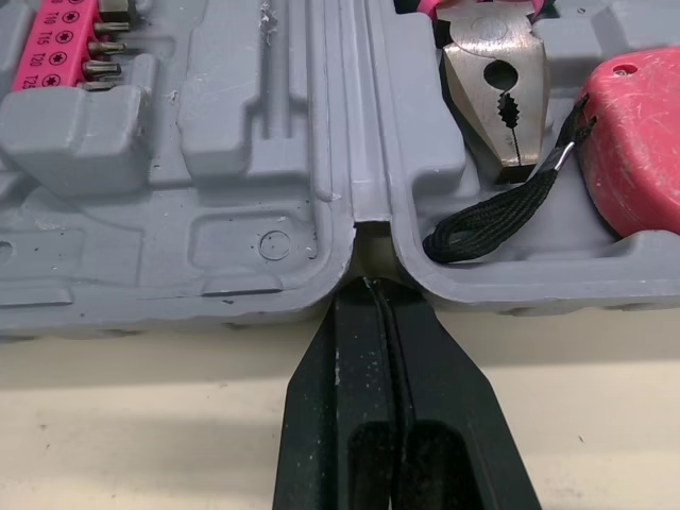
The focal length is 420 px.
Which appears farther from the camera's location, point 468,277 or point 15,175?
point 15,175

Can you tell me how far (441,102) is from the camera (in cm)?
9.7

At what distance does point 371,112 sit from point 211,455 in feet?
0.276

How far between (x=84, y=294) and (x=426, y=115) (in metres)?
0.083

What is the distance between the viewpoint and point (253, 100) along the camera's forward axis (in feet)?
0.335

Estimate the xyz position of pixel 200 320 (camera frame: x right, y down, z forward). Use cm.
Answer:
(-2.8, 1.2, 8.1)

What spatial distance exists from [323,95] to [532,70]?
0.179ft

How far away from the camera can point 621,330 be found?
94 millimetres

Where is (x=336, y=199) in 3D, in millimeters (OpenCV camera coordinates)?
(-1, -12, 87)

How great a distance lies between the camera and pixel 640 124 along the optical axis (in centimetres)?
9.0

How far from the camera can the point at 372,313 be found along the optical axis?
0.251ft

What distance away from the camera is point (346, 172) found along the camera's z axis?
0.295ft

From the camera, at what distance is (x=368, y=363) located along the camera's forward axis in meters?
0.065

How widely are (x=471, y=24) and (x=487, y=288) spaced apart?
0.258 ft

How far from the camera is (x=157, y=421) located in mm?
92

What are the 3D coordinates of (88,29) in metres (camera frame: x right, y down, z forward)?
(-0.071, -0.064, 0.114)

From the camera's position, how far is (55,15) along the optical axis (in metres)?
0.115

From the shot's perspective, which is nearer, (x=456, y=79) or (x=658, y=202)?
(x=658, y=202)

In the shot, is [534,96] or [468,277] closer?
[468,277]

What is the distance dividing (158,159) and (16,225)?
0.124 feet

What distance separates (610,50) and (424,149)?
66mm
